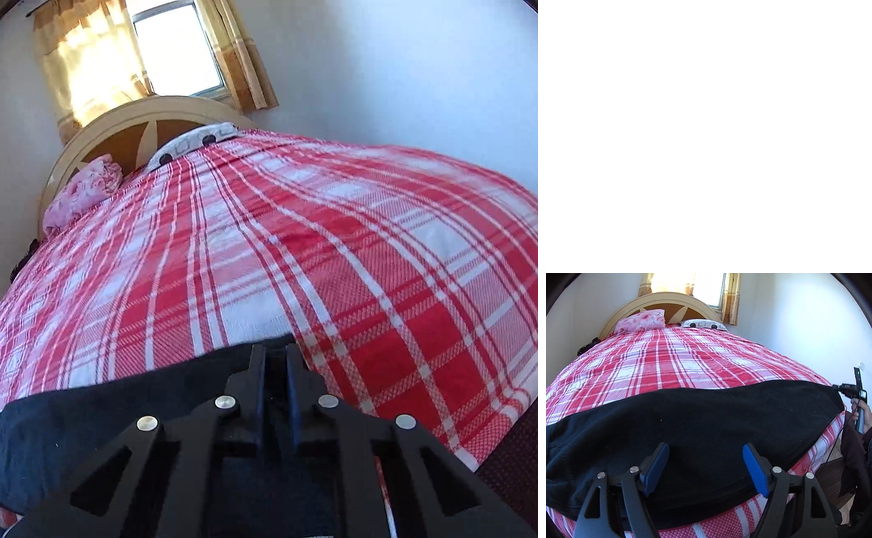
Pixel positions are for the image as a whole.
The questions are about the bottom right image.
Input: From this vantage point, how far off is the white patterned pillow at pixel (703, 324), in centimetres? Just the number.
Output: 122.4
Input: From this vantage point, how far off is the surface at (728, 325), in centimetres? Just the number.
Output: 165.7
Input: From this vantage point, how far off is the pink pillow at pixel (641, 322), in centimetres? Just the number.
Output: 86.6
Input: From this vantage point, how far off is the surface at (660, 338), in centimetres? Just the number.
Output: 62.1
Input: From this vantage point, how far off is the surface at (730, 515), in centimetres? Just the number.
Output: 8.3
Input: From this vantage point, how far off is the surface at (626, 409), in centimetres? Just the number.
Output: 12.2
